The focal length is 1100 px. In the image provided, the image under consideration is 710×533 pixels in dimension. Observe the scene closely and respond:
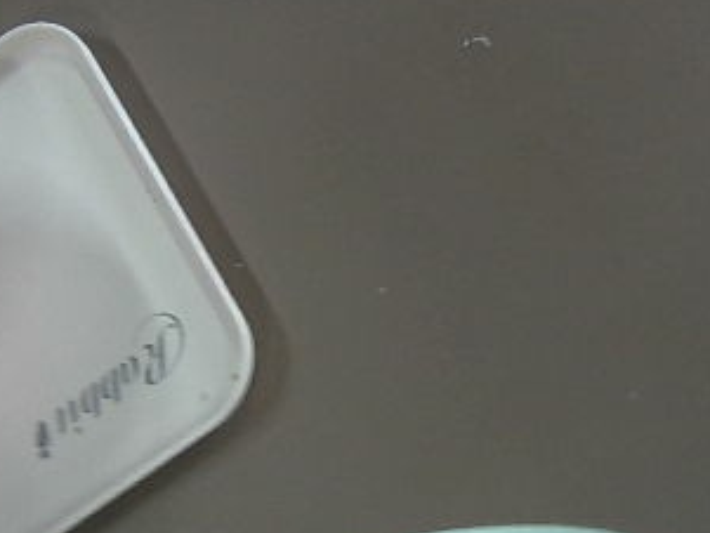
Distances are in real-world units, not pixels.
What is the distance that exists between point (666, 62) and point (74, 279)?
0.28m

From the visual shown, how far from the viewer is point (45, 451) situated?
504mm

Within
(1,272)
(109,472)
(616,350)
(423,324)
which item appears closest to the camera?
(616,350)

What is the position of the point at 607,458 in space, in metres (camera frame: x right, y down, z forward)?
(0.096, 0.074, 0.413)

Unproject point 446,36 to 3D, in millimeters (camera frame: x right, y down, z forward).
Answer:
(39, -97, 462)

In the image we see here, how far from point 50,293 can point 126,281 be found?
1.62 inches

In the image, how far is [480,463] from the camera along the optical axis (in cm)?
43.2

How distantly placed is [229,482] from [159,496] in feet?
0.12

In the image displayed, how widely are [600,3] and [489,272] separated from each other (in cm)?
11.7

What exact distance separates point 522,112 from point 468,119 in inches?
0.91

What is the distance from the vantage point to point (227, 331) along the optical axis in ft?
1.56

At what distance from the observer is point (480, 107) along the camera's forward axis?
453 millimetres

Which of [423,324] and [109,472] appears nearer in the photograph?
[423,324]

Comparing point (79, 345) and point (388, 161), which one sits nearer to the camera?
point (388, 161)

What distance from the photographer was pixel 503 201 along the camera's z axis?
44.3 centimetres

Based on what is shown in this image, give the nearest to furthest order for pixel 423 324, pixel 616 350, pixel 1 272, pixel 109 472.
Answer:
pixel 616 350 < pixel 423 324 < pixel 109 472 < pixel 1 272

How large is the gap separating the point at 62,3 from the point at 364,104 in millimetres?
171

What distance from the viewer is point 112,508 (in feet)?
1.62

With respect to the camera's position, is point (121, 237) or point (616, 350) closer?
point (616, 350)

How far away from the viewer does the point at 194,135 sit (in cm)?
50.4

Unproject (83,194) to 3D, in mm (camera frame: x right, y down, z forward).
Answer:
(-125, -33, 515)

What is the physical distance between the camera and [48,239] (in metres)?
0.52

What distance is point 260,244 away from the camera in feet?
1.58
